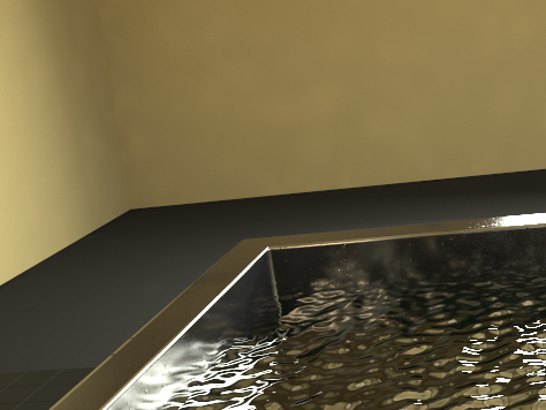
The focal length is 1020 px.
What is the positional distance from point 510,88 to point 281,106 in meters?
1.50

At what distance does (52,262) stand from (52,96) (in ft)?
3.36

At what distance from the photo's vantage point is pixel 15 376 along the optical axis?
13.6ft

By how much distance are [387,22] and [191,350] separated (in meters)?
4.77

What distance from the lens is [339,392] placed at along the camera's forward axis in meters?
1.76

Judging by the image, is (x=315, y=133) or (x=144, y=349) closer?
(x=144, y=349)

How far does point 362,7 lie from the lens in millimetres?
6389

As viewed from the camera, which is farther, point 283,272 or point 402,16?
point 402,16

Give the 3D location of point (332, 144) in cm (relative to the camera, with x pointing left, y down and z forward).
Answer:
(-39, -39, 666)

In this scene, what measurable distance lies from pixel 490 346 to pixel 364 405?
299mm

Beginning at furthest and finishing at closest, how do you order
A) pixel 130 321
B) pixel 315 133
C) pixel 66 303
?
1. pixel 315 133
2. pixel 66 303
3. pixel 130 321

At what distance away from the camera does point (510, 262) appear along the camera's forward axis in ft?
7.23

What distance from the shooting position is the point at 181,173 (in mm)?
7008

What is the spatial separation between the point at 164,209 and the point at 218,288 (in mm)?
4952

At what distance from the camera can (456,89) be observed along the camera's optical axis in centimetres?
635

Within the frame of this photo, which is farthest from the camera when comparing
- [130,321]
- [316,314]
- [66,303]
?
[66,303]

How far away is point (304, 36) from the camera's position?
654cm

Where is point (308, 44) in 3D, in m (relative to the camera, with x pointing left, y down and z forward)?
(-0.23, -1.04, 6.55)

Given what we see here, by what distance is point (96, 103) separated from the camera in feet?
22.3

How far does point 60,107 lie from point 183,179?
3.45 ft

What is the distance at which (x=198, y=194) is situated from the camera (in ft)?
23.0

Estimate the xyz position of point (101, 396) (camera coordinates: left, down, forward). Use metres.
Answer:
(0.26, 0.29, 1.61)

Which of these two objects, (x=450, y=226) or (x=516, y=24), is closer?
(x=450, y=226)
